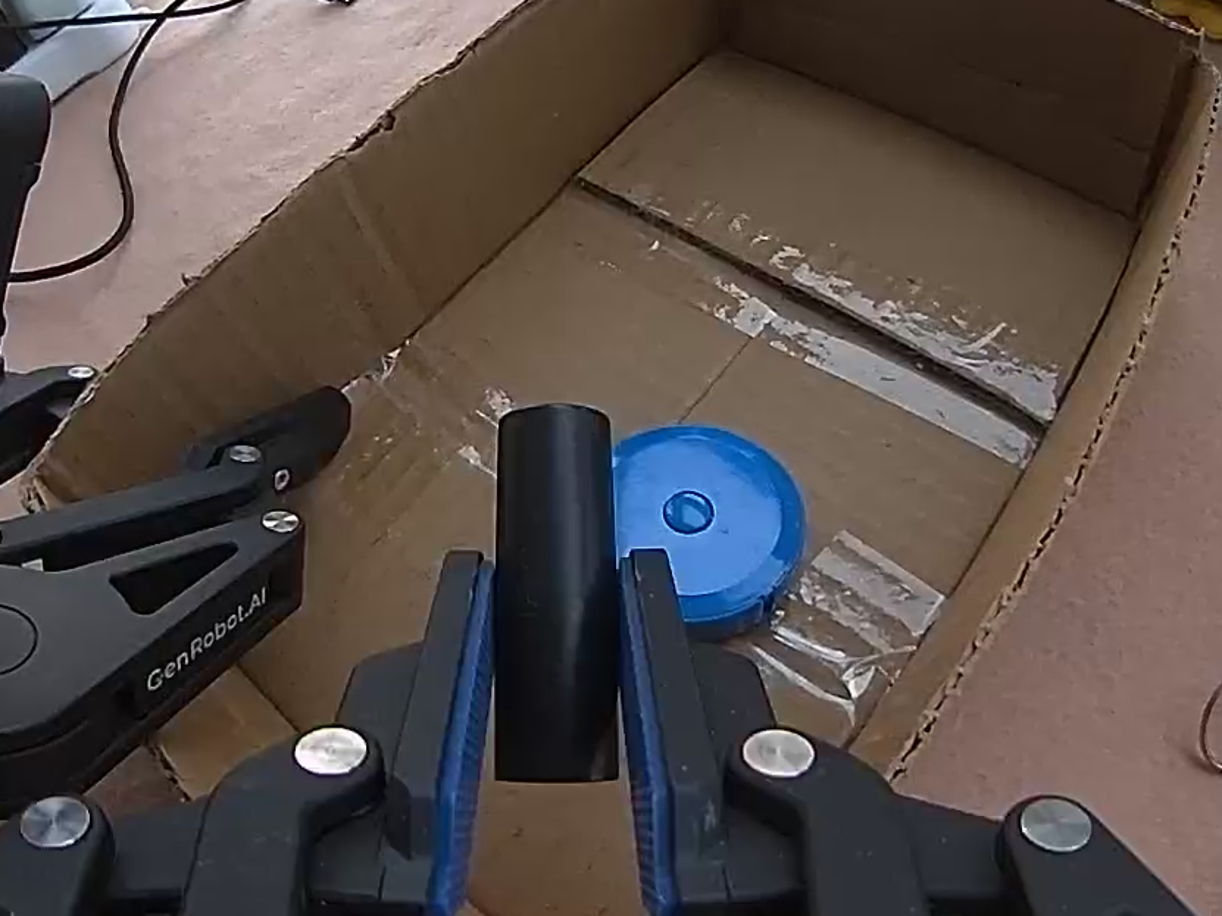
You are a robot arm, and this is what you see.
Could you work out the distance between the black cylinder at x=552, y=566 and the cardboard box at x=838, y=188? Tell me briefly. -> Looks like 175 mm.
Between the black cylinder and the cardboard box, which is at greater depth? Tell me briefly. -> The cardboard box, by depth.
I'm about to grab the black cylinder. How wide is it? Tell me briefly. -> Something like 16 mm.
